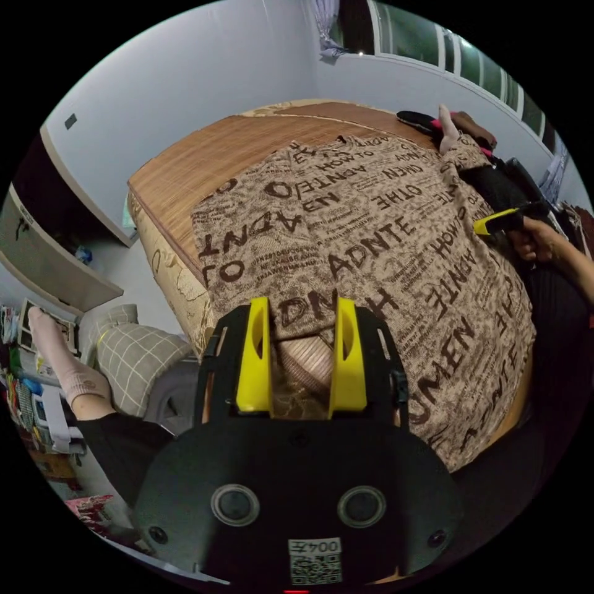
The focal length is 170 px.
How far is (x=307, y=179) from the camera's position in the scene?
1.029ft

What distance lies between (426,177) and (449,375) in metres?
0.480

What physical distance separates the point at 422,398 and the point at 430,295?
0.140m

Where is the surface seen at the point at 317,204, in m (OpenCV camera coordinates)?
(0.029, -0.170, 0.276)

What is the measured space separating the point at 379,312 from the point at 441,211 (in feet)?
0.995

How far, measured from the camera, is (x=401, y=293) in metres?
0.211

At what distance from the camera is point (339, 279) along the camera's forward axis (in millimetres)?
219

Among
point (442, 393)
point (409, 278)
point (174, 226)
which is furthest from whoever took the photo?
point (174, 226)

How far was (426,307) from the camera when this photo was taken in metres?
0.202

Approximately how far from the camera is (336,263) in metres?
0.227

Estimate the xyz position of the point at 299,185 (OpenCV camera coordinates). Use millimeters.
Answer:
(-1, -230, 301)

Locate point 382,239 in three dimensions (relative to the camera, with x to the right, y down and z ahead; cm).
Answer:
(12.8, -9.9, 24.6)

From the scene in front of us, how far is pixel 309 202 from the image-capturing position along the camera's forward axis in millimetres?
278

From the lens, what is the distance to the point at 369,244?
24.2 cm

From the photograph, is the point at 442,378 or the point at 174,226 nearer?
the point at 442,378

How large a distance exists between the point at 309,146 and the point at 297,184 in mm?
198

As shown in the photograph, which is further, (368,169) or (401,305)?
(368,169)

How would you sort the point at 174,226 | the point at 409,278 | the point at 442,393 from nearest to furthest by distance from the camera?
the point at 442,393, the point at 409,278, the point at 174,226

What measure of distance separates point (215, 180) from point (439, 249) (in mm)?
523

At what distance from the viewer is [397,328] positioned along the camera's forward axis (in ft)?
0.636

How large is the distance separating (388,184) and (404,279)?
0.251 m

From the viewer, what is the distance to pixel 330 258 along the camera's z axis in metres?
0.230

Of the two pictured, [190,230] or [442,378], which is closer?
[442,378]
